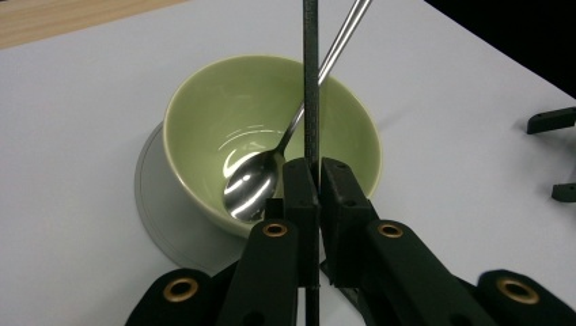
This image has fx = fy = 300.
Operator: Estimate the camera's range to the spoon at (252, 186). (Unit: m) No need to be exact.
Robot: ~0.18 metres.
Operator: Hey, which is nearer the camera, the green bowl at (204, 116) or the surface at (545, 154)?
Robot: The green bowl at (204, 116).
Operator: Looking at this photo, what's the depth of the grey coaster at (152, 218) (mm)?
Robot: ~187 millimetres.
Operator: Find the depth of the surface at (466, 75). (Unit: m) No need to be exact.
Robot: ~0.36 metres.
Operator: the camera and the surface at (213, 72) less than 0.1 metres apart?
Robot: No.
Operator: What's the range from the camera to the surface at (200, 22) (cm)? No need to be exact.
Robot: ~30 centimetres.
